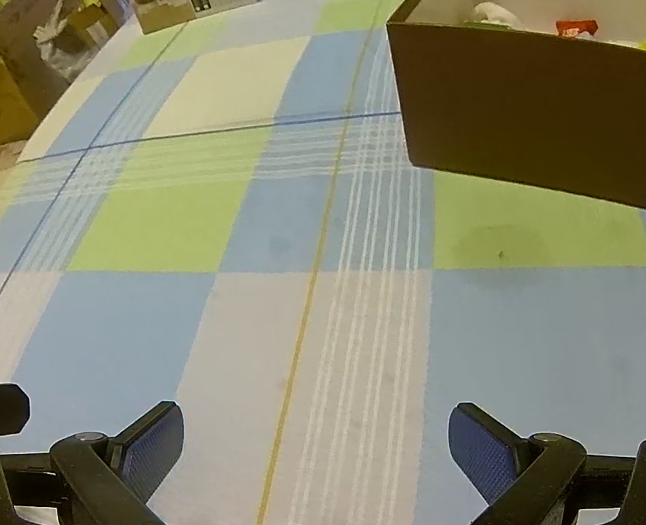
Question: What's the distance to the point at x=578, y=137 from the camera position? Give it in inches.
Answer: Its depth is about 11.6 in.

Question: Find the depth of the point at x=329, y=493. Give it in inches.
Answer: Maybe 9.4 in.

Question: What's the 3D distance the point at x=543, y=116 to the point at x=371, y=15? Give it in inches.
Answer: That's roughly 14.0 in.

Question: Estimate how far from the lens the point at x=575, y=302 is. Give it in inches.
Answer: The depth is 11.0 in.

Question: For my depth test, please say which of the point at x=543, y=116 and the point at x=114, y=2 is the farther object.
Answer: The point at x=114, y=2 is the farther one.

